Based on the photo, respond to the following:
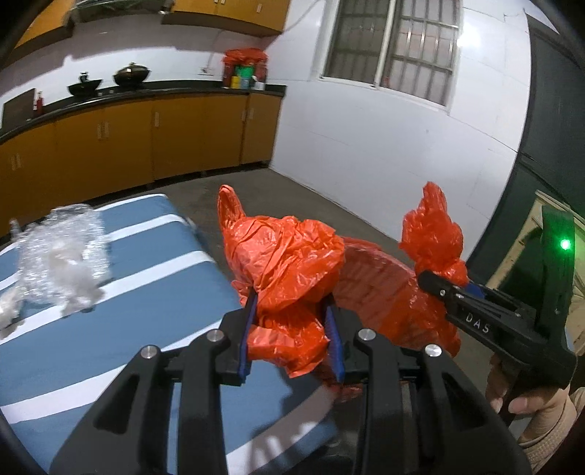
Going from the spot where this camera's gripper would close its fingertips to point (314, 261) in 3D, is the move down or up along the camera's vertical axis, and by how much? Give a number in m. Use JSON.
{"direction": "up", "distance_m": 0.025}

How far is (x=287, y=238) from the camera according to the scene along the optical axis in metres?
0.113

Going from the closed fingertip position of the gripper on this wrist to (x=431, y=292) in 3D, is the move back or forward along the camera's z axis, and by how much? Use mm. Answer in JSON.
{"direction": "forward", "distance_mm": 35}

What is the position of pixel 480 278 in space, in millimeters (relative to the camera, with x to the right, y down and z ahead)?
(1316, 277, 1133)

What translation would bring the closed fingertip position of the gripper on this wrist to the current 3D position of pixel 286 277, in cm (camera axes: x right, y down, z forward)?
(-0.2, -1.8, -3.1)

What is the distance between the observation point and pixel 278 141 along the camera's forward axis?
6.537ft

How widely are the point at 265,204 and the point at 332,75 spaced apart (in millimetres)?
1295

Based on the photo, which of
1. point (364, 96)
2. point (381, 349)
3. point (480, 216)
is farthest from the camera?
point (364, 96)

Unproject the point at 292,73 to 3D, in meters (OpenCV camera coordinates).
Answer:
(0.009, -1.475, 1.607)

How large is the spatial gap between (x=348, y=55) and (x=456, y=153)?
4.046 ft

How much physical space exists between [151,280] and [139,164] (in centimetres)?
147.4

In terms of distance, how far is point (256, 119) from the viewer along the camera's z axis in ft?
5.711

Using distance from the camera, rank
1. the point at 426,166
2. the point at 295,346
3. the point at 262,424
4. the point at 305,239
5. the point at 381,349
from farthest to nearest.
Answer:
the point at 426,166 → the point at 262,424 → the point at 305,239 → the point at 295,346 → the point at 381,349

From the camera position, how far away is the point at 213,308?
25.0 centimetres

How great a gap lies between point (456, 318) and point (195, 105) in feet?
5.852

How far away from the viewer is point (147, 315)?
0.217m

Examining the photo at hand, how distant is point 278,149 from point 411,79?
1.362m

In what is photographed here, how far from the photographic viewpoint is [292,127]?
5.968ft

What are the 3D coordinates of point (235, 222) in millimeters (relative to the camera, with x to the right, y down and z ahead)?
(-33, -10, 131)

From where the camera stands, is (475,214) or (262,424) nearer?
(262,424)

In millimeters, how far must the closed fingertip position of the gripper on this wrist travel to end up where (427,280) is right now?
130

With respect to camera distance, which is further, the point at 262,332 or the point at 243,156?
the point at 243,156

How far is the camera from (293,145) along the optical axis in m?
1.873

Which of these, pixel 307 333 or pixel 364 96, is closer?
pixel 307 333

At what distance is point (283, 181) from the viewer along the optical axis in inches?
77.45

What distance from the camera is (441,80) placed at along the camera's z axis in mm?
982

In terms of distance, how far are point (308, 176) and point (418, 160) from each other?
3.127ft
